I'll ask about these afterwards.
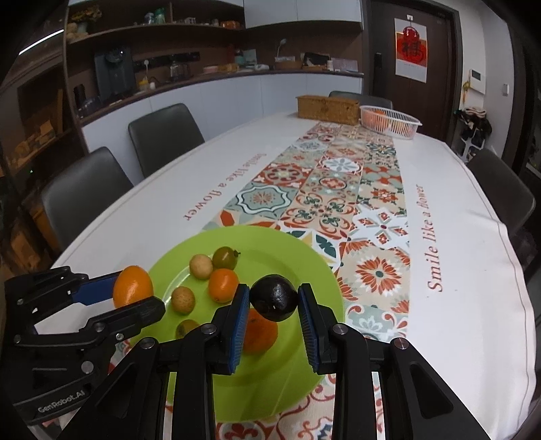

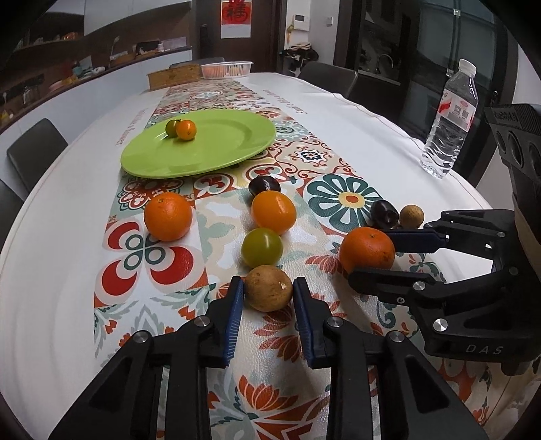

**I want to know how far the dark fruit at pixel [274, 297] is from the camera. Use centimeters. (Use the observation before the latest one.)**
11.1 centimetres, roughly.

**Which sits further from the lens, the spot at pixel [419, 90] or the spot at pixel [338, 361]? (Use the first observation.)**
I think the spot at pixel [419, 90].

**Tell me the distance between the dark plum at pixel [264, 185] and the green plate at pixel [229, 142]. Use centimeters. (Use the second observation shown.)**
They're about 12.5 centimetres apart.

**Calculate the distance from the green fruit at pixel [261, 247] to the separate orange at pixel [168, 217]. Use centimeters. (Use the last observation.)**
Roughly 7.0 centimetres in a straight line.

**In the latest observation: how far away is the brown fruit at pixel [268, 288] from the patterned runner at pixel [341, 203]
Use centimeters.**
Estimated: 12.4 centimetres.

